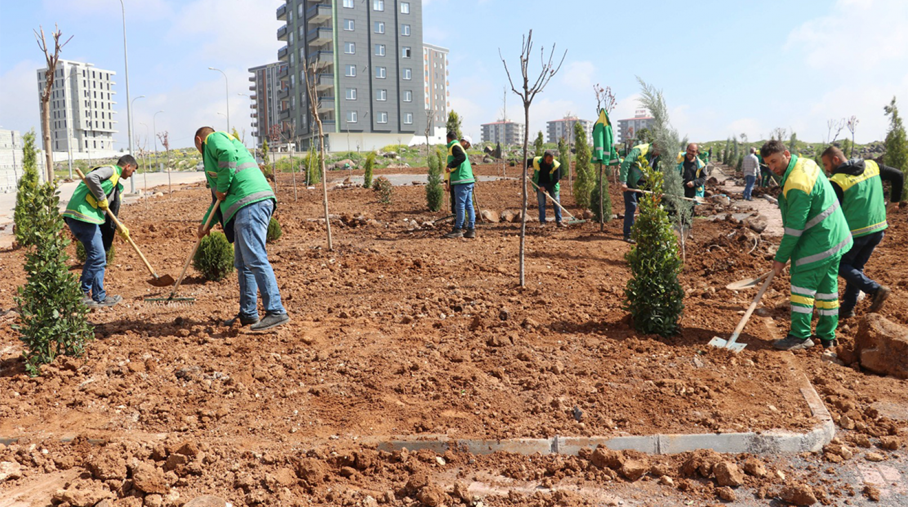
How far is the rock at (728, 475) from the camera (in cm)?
308.8
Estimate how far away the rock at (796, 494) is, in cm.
290.6
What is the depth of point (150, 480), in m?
3.01
